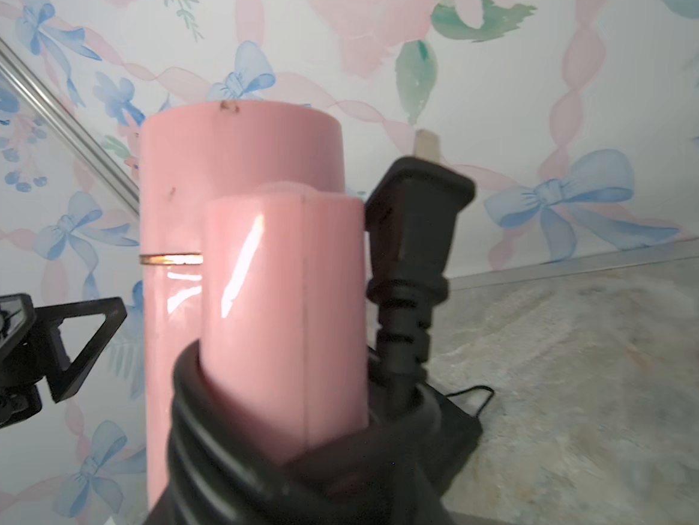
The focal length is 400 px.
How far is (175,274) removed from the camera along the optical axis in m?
0.08

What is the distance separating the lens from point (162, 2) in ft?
1.68

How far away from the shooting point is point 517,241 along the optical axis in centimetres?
50.4

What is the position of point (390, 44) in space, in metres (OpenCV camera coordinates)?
(0.043, -0.221, 0.427)

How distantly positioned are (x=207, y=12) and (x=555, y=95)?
0.43 m

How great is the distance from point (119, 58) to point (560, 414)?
0.75 meters

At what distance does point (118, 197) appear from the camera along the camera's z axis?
810 mm

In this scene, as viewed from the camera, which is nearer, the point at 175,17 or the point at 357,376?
the point at 357,376

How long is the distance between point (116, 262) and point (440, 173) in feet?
2.81

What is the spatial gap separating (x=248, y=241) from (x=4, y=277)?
0.82m

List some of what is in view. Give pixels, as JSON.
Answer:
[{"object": "wound cord", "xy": [282, 459]}]

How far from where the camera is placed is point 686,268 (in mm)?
425

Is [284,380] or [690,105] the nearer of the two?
[284,380]

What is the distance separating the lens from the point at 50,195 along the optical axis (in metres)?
0.72

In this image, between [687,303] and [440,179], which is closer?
[440,179]

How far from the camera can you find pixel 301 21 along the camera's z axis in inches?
17.76

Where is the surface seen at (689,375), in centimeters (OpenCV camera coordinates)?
(27.3, 8.3, 37.2)

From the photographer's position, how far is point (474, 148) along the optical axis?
0.46 metres
